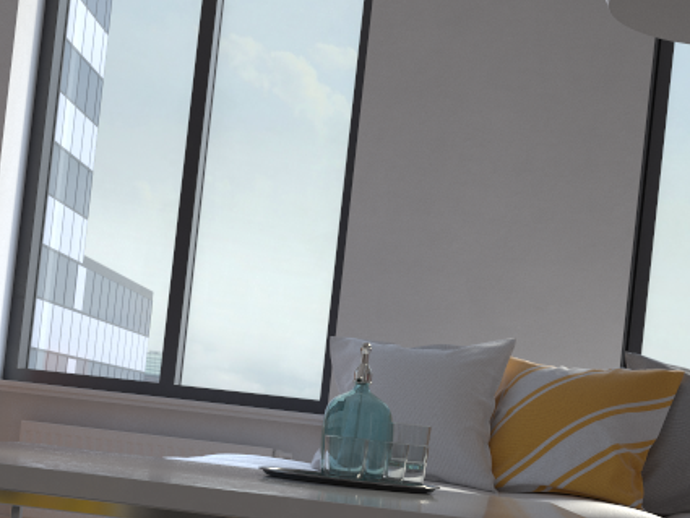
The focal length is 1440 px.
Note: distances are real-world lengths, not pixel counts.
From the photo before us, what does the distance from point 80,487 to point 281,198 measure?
3.90 metres

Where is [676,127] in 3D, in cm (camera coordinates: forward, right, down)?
(566, 126, -49)

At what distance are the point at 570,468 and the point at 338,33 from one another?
2523 millimetres

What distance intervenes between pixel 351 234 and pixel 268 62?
3.12 ft

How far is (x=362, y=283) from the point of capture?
5.17 metres

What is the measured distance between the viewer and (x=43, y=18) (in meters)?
5.70

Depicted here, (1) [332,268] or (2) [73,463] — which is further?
(1) [332,268]

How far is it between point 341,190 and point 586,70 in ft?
3.46

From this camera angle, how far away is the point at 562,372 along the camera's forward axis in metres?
4.03

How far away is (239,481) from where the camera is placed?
7.01 feet

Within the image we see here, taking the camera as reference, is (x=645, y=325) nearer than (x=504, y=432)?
No

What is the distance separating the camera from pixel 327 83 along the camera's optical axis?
575 centimetres

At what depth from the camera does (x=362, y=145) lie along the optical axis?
5238 mm

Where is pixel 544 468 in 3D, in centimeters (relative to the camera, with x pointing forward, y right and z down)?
(382, 53, 56)

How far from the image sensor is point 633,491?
12.3 ft

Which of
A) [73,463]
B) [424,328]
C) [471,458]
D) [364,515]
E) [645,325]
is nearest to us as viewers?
[364,515]

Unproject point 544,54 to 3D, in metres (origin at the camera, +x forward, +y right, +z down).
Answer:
(5.25, 0.70, -0.72)

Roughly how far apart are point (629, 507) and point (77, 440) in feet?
7.40

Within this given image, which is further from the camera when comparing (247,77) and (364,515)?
(247,77)

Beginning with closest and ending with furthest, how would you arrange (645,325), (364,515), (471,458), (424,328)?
(364,515) < (471,458) < (424,328) < (645,325)

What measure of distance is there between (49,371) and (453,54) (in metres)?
1.94

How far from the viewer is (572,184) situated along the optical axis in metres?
5.18

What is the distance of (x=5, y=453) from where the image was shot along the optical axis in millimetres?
2180
